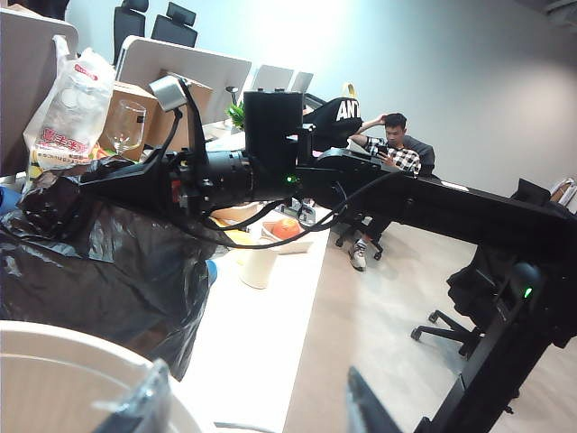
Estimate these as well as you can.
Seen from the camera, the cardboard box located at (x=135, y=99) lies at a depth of 100.1 centimetres.
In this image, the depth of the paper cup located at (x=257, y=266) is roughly 89.5 centimetres.
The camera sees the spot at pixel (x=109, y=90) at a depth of 89.3 centimetres.
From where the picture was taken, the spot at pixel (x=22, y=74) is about 74.9 centimetres away.
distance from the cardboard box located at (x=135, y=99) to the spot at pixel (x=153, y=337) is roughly 76.2 centimetres
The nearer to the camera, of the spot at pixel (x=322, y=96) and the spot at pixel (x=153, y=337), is the spot at pixel (x=153, y=337).
